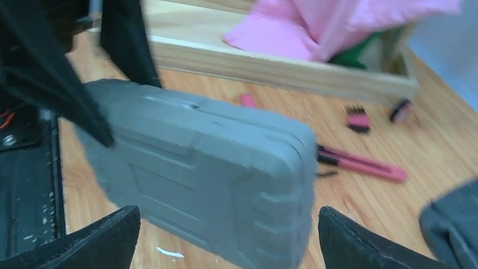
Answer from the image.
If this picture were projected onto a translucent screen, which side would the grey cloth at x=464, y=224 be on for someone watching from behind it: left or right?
left
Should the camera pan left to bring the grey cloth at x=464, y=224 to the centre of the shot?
no
